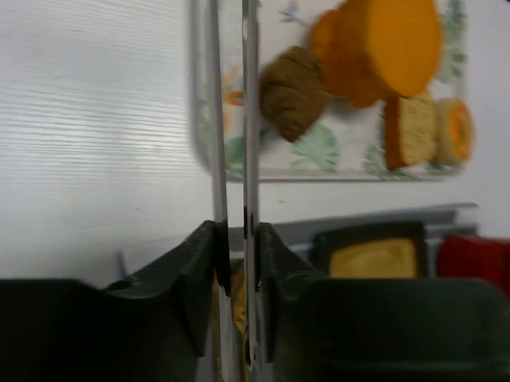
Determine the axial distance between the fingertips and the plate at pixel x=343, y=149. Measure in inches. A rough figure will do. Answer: 8
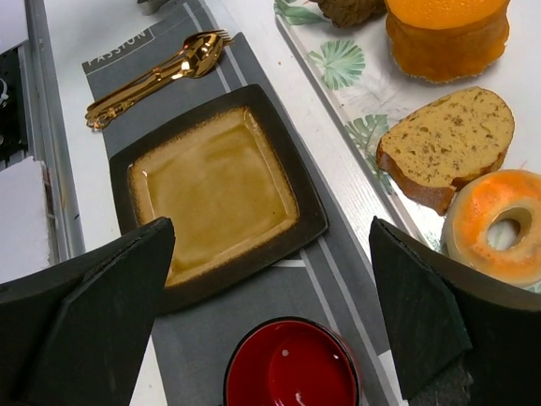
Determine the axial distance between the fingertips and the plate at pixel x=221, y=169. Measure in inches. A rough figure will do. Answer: 7
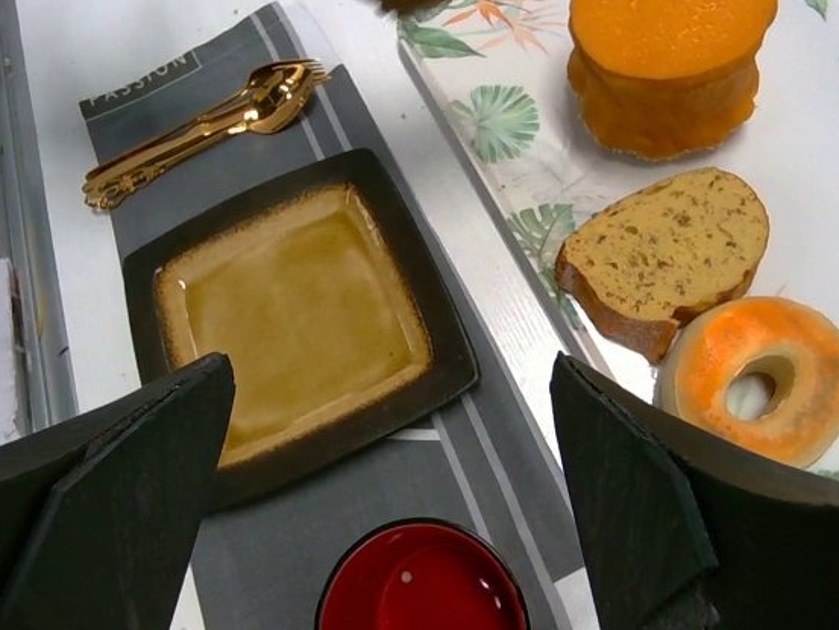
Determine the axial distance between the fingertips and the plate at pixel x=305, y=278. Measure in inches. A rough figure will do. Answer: 7
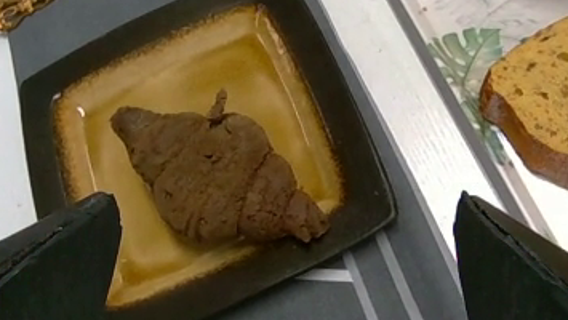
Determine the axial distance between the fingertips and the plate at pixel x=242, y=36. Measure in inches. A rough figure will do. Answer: 9
